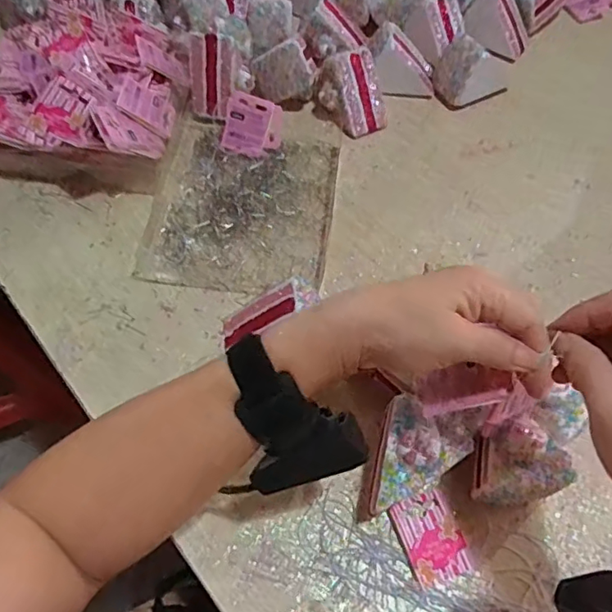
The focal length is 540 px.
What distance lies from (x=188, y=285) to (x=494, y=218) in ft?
1.045

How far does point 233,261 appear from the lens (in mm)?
516

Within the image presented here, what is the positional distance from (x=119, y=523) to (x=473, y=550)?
0.859ft

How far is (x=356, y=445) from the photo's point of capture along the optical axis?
1.084 ft

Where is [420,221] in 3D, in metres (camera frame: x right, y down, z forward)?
(0.117, -0.087, 0.555)

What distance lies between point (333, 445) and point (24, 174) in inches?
17.12

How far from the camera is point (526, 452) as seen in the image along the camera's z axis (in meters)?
0.381

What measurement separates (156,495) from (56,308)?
0.270 meters

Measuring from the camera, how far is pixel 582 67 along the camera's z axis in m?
0.689

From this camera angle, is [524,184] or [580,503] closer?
[580,503]

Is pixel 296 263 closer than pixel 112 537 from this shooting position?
No

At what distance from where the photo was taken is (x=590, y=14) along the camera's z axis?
0.736 m

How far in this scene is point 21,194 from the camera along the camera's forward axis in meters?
0.543

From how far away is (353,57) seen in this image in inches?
22.98

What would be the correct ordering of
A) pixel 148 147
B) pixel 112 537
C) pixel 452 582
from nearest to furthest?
1. pixel 112 537
2. pixel 452 582
3. pixel 148 147

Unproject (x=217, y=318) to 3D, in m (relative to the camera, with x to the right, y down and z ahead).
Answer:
(-0.081, 0.011, 0.491)

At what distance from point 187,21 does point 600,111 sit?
50.2 cm

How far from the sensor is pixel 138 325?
0.486 metres

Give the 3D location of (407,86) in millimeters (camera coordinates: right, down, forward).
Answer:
(118, -256, 629)

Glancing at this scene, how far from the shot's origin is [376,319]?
28.0 cm

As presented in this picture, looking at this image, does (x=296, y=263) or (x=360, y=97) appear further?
(x=360, y=97)

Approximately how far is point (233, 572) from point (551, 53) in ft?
2.309

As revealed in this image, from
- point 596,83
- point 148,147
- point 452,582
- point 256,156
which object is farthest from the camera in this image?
point 596,83
